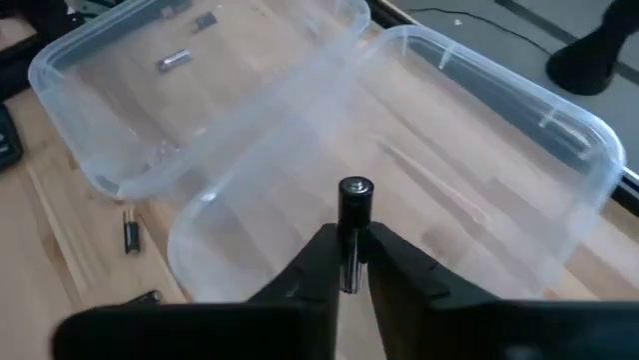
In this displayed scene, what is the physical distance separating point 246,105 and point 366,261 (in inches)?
14.59

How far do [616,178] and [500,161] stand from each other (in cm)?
11.1

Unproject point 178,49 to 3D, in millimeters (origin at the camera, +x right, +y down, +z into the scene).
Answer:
(-220, -197, 485)

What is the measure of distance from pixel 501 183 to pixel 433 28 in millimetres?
1598

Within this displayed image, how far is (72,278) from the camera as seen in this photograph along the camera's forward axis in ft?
1.134

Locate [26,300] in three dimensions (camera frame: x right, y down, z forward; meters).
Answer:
(-0.314, 0.125, 0.339)

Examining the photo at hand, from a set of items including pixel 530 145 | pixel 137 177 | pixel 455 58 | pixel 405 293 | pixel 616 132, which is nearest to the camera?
pixel 405 293

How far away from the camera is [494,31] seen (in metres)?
1.648

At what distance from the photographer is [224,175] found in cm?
38.6

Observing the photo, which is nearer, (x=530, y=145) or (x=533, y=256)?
(x=533, y=256)

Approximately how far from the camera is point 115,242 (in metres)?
0.359

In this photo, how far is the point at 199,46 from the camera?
483mm

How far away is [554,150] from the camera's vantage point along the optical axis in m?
0.363

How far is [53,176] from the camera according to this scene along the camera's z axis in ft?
1.324

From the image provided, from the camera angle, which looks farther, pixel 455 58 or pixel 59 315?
pixel 59 315

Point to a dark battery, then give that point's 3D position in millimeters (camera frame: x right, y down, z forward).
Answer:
[355, 204], at (9, 7, 96)

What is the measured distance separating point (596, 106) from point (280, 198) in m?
1.666

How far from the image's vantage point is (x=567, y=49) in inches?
56.22
